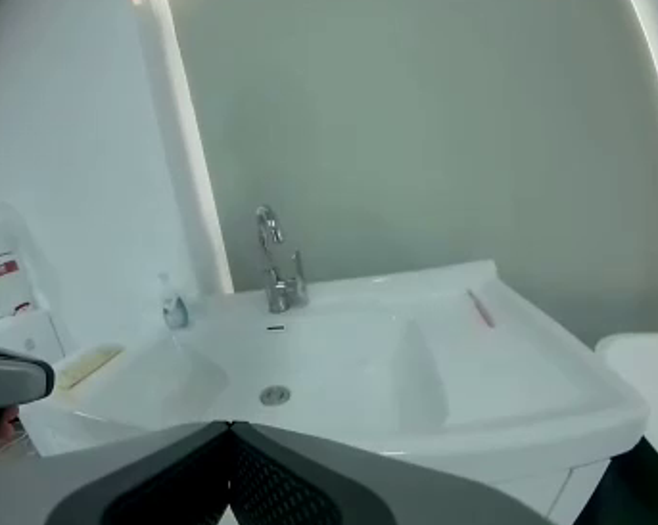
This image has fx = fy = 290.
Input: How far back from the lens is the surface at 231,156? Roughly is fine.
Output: 83cm.
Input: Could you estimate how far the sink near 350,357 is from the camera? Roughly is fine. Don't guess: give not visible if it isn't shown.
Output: 62cm.
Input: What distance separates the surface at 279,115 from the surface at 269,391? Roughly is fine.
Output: 73cm.
